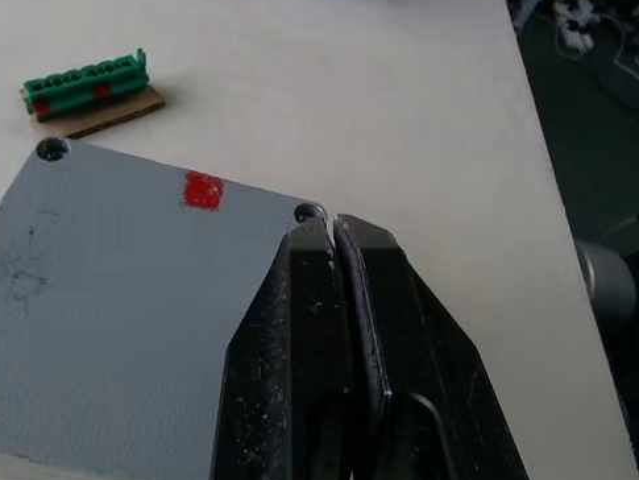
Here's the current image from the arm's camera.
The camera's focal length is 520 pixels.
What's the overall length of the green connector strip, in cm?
close to 4.7 cm
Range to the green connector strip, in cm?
Estimated at 19.3 cm.
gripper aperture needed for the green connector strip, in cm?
1.4 cm
